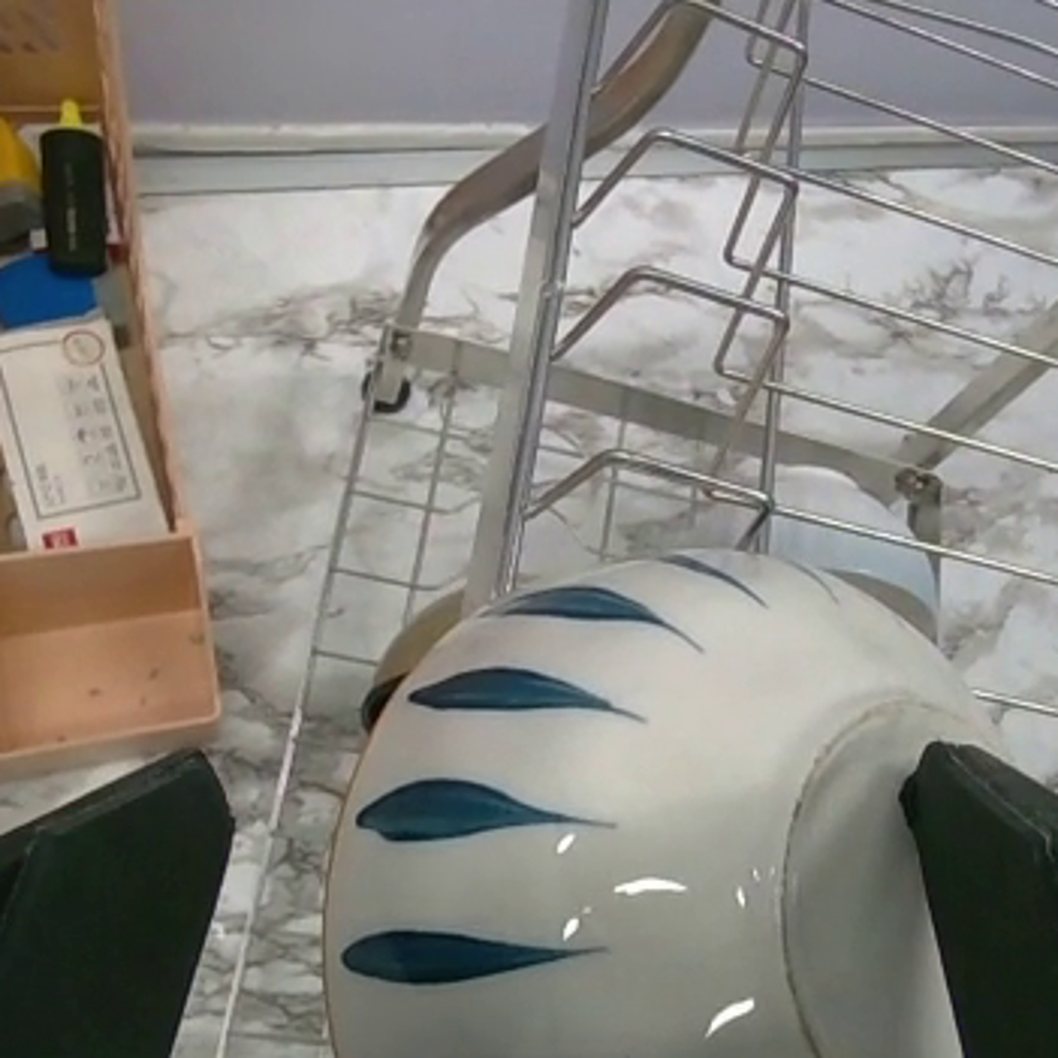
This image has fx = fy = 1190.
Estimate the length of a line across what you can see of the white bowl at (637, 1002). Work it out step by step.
Real size ≈ 7.3 cm
Edge pixels: (326, 936), (932, 944)
Size in pixels = sqrt((932 - 326)^2 + (944 - 936)^2) = 606 px
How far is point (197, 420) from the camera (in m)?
0.555
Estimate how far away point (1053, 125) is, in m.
0.811
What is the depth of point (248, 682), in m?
0.526
